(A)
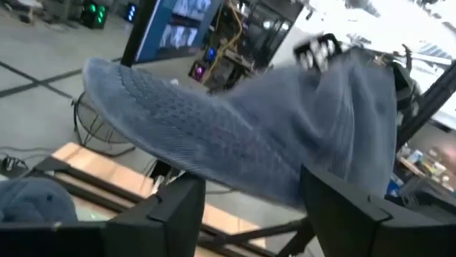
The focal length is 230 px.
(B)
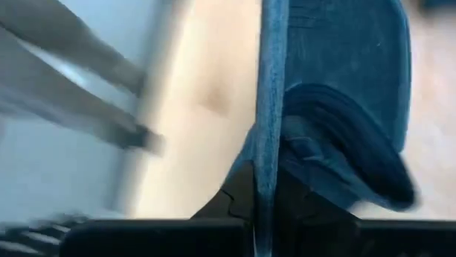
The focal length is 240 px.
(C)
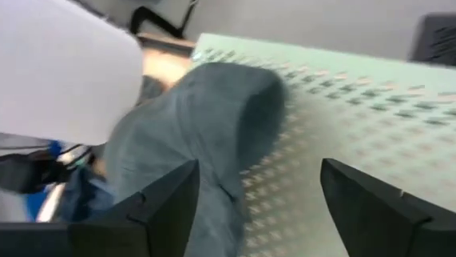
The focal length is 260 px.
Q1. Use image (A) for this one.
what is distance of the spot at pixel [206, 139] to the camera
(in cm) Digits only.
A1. 10.4

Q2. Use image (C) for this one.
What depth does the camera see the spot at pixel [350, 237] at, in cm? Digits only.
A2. 8.4

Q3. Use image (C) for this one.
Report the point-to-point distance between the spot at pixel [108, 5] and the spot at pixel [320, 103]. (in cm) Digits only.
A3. 311.7

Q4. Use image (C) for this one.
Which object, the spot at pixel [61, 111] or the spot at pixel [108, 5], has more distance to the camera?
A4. spot at pixel [108, 5]

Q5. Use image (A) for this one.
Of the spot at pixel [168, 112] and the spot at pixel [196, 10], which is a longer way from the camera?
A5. spot at pixel [196, 10]

